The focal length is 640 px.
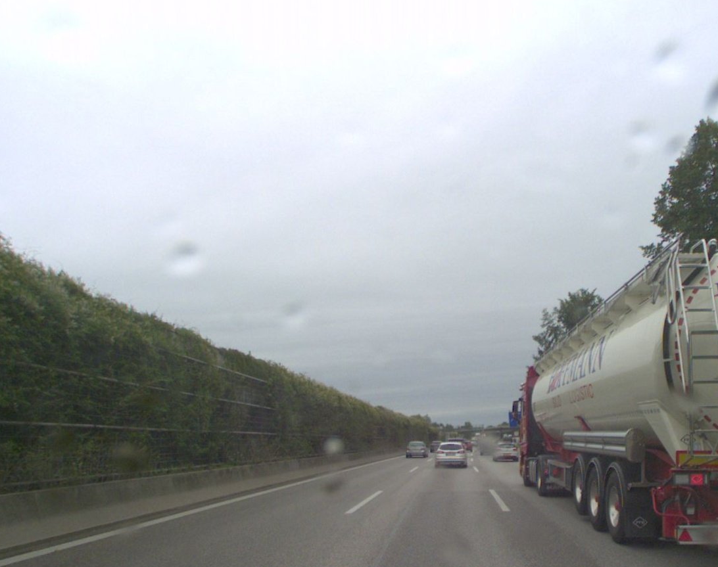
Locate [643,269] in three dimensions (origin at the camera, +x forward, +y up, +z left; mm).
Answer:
(7783, 198, -3541)

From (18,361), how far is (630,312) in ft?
32.4

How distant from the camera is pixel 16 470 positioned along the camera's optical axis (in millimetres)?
10893

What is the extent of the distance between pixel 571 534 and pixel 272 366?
18.9 meters

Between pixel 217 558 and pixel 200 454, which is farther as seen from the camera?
pixel 200 454

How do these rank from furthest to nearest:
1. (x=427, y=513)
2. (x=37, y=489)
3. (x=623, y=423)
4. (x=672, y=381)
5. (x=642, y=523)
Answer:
(x=427, y=513), (x=37, y=489), (x=623, y=423), (x=642, y=523), (x=672, y=381)

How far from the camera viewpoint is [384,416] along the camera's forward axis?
195 feet

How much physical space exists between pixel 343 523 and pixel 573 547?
4655 millimetres

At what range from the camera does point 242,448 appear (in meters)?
22.1

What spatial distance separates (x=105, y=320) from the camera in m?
13.5

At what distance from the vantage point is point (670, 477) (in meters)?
7.67

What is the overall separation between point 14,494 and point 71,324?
136 inches

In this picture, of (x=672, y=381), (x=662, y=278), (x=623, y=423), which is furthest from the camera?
(x=623, y=423)

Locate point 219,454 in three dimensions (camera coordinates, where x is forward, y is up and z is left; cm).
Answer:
(1958, -520, 423)

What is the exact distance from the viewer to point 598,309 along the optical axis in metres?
10.3

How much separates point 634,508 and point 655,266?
10.3 feet

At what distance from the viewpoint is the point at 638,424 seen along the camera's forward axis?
839 cm

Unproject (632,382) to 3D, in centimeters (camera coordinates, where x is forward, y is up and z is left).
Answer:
(788, -122, -357)

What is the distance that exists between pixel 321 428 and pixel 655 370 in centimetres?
2820

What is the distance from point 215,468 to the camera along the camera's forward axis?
18184 mm

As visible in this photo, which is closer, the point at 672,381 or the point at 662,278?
the point at 672,381

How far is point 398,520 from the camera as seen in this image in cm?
1149

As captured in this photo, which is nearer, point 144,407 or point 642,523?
point 642,523
